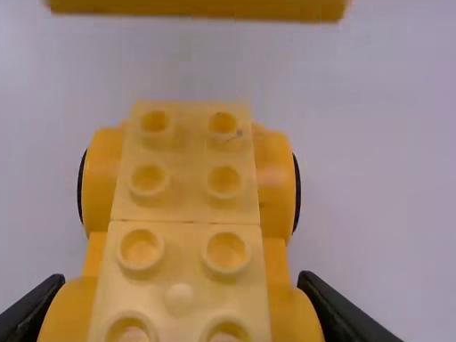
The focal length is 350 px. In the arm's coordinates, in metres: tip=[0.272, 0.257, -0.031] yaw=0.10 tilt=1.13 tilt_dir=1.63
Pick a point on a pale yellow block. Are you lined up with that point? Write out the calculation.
Pale yellow block: at (174, 279)
Where the gripper would land if it went straight down: (182, 293)
Gap right in the image: about -0.004 m
Gap up in the image: about -0.008 m (as if seen from straight overhead; perspective puts the point's pixel above the landing spot)
Image right, in the arm's axes = (cos(yaw), sin(yaw)) = (cos(0.10), sin(0.10)) = (0.995, 0.100)
Image up, in the arm's axes = (-sin(yaw), cos(yaw)) = (-0.100, 0.995)
Move = gap right * image right + gap up * image up = -0.004 * (0.995, 0.100) + (-0.008) * (-0.100, 0.995) = (-0.003, -0.008) m
Target = tip + move = (0.272, 0.257) + (-0.003, -0.008) = (0.269, 0.249) m
Length of the move = sqrt((-0.003)^2 + (-0.008)^2) = 0.009 m
Lined up (within 0.02 m)? 0.009 < 0.02, so yes
